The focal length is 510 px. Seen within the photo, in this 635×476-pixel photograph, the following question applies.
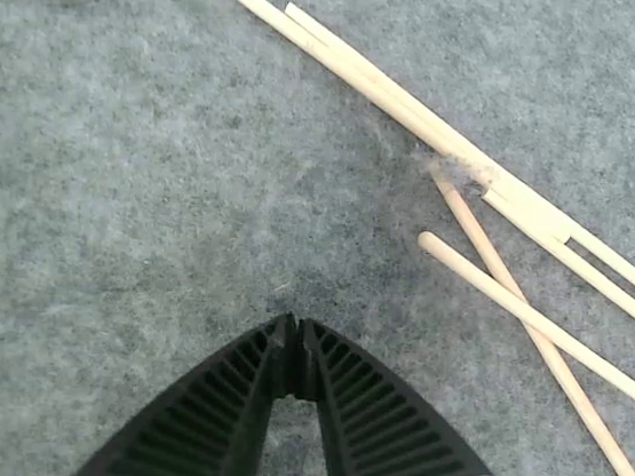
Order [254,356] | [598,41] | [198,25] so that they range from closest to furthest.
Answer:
[254,356], [198,25], [598,41]

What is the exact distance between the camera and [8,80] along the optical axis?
15.3 centimetres

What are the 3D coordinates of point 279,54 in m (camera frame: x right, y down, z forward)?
(-0.013, -0.064, 0.181)

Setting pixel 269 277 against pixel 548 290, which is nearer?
pixel 269 277

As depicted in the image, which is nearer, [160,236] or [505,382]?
[160,236]

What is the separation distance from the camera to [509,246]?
0.629 ft

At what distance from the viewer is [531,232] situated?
19.2 centimetres

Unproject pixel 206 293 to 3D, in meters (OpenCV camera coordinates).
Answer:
(-0.033, 0.017, 0.155)

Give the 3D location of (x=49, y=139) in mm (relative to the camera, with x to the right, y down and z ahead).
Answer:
(-77, -29, 153)

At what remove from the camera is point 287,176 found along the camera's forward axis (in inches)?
6.76

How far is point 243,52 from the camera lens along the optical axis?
0.18m

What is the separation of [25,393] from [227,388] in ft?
0.22

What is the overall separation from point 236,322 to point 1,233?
0.222ft

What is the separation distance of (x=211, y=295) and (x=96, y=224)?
0.125ft

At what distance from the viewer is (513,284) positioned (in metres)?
0.19

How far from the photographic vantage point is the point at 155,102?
0.17 metres

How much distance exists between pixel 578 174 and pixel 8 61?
207 millimetres

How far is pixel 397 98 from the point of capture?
0.615 ft

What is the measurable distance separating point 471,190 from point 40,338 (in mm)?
148

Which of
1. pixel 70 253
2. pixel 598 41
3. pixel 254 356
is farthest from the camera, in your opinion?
pixel 598 41

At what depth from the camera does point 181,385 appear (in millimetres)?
101

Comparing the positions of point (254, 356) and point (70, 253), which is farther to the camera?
point (70, 253)

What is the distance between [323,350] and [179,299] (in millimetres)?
52
